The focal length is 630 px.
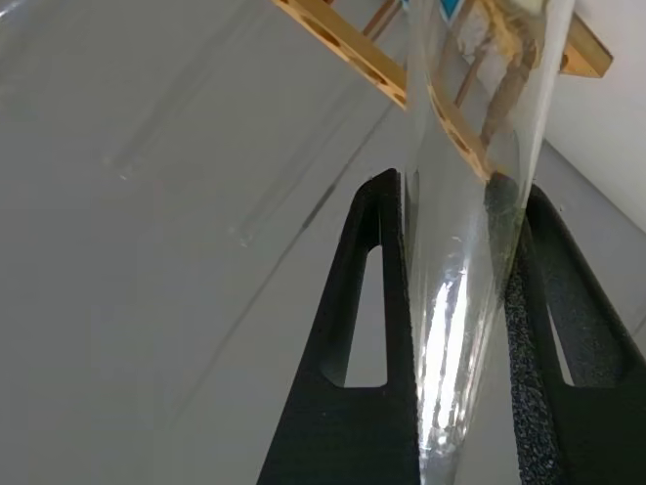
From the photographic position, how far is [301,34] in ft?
1.62

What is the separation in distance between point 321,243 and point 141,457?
0.799 ft

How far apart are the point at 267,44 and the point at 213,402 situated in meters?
0.32

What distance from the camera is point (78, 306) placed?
525mm

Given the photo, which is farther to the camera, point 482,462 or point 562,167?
point 482,462

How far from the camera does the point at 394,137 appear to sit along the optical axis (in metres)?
0.55

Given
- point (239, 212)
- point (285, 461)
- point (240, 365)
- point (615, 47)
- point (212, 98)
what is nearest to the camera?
point (285, 461)

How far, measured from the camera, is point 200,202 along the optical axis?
522mm

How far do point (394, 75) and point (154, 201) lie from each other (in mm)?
282

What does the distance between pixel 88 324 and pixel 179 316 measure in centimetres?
6.9

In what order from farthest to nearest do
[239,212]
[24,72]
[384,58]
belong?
[239,212] > [24,72] > [384,58]

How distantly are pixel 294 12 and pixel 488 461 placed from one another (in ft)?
1.93

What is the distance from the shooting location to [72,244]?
19.95 inches

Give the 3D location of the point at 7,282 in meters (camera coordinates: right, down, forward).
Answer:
(-0.234, 0.029, 0.504)

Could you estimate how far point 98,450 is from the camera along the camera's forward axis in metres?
0.57

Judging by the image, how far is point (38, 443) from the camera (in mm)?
552

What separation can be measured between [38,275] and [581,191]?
0.51 metres

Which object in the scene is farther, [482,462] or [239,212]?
[482,462]

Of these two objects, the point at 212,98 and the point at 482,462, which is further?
the point at 482,462

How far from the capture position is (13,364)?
0.53 meters

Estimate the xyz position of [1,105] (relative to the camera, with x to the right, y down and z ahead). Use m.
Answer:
(-0.220, -0.096, 0.459)

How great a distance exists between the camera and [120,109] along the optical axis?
48.0cm

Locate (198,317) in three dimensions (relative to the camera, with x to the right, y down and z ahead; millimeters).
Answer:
(-103, 63, 556)
